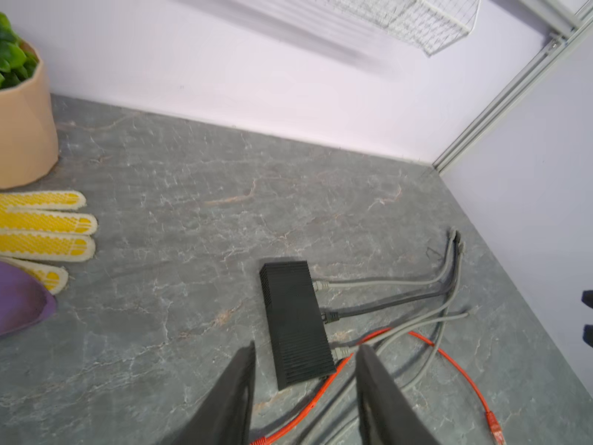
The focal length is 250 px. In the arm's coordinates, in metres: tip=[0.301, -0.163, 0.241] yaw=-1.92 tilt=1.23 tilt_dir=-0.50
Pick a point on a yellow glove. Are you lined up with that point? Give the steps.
Yellow glove: at (17, 227)
Spot straight below the gripper: (211, 425)
Gap right in the picture ≈ -0.243 m
Gap up in the picture ≈ 0.155 m
Picture right, in the arm's axes = (cos(yaw), sin(yaw)) = (cos(-1.92), sin(-1.92)) = (-0.342, -0.940)
Picture up, in the arm's axes = (-sin(yaw), cos(yaw)) = (0.940, -0.342)
Move = gap right · picture right + gap up · picture up = -0.243 · (-0.342, -0.940) + 0.155 · (0.940, -0.342) = (0.229, 0.175) m
New position = tip + move = (0.301, -0.163) + (0.229, 0.175) = (0.530, 0.012) m
Distance to move = √(0.229² + 0.175²) = 0.288 m
Lined up (within 0.02 m)? 0.288 ≥ 0.02, so no
